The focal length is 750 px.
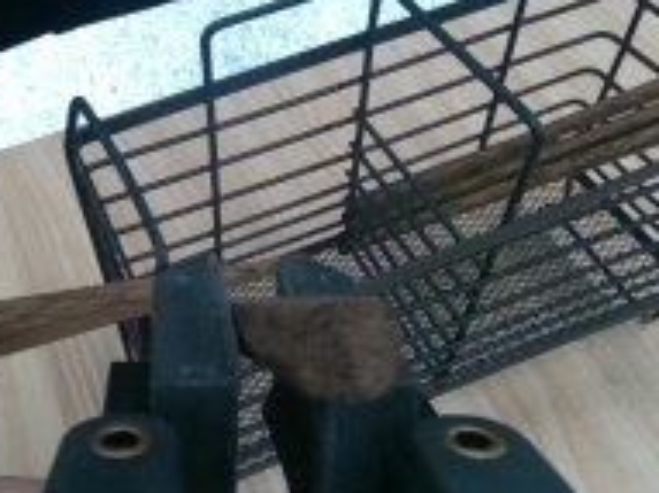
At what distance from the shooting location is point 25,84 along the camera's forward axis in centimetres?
139.9

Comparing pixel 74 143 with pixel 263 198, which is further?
pixel 263 198

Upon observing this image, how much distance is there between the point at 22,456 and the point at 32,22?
1.05 meters

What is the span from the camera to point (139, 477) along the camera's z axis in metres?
0.06

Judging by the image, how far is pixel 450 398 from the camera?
1.008 ft

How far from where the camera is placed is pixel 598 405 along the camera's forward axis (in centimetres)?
30.9

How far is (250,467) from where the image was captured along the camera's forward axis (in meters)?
0.28

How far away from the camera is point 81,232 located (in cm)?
35.4

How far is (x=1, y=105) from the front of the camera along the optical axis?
1.36 meters

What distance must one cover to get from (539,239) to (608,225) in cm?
3.0

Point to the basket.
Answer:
(415, 160)

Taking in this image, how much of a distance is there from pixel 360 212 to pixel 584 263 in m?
0.11

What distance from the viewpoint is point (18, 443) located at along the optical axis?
0.28 meters

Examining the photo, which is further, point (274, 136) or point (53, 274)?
point (274, 136)

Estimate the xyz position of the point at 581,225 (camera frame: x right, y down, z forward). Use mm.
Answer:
(108, -9, 360)

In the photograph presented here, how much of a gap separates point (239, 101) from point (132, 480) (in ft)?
1.20

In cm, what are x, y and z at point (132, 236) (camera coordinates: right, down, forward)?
(-9.3, -0.5, 34.6)

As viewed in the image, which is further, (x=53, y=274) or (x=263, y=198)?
(x=263, y=198)
